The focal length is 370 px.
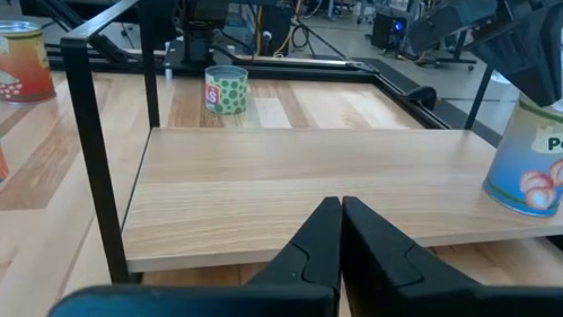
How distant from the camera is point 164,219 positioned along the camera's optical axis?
276 millimetres

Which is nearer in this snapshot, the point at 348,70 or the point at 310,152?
the point at 310,152

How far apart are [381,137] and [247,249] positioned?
249 mm

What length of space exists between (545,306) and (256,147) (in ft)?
1.175

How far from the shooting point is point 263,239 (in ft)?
0.870

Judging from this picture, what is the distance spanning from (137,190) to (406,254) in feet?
0.903

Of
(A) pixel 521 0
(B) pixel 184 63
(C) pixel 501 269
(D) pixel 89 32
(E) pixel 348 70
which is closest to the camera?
(D) pixel 89 32

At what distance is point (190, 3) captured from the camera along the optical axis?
64.1 centimetres

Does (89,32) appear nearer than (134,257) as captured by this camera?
Yes

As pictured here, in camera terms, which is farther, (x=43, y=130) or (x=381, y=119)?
(x=381, y=119)

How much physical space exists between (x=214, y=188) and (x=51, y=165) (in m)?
0.212

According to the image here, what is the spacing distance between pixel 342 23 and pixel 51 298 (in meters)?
5.657

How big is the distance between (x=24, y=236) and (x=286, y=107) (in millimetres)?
410

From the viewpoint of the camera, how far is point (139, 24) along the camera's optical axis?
350 mm

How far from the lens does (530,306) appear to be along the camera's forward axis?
0.033 meters

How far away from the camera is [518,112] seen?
301 millimetres

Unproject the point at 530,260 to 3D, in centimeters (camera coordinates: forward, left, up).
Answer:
(33.5, -23.9, -9.7)

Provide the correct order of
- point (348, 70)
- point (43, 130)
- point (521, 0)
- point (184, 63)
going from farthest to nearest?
point (348, 70)
point (184, 63)
point (43, 130)
point (521, 0)

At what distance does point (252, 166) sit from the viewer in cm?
35.4

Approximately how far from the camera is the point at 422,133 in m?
0.460

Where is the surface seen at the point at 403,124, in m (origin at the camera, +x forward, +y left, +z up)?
(0.605, -0.206, 0.057)

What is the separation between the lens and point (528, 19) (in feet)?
0.824

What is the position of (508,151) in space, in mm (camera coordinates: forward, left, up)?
(312, -202, 6)
